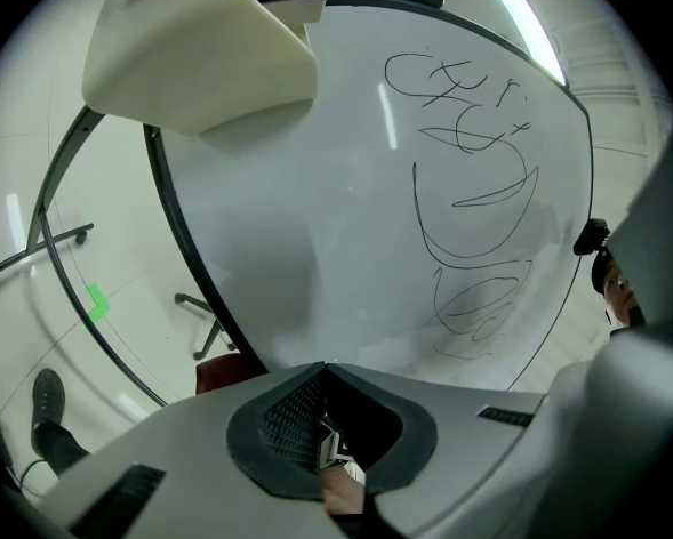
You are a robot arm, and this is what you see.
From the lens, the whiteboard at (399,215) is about 148 millimeters away.
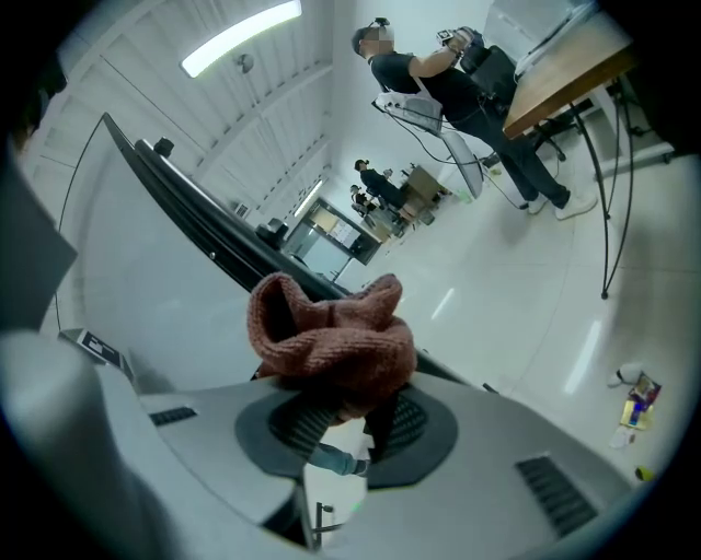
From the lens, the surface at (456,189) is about 1646 millimeters away.
